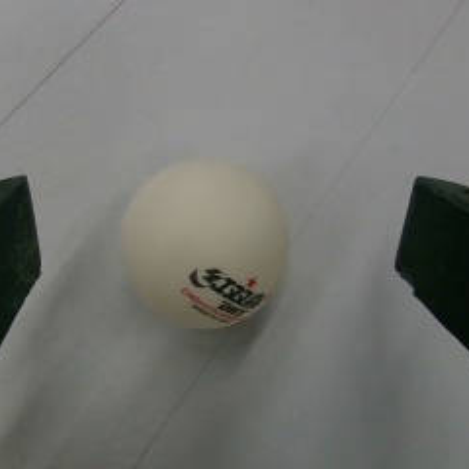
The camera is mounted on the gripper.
Looking at the picture, what's the actual width of the ball @ column 204, row 243?
~3.6 centimeters
depth of the ball @ column 204, row 243
~8.5 centimeters
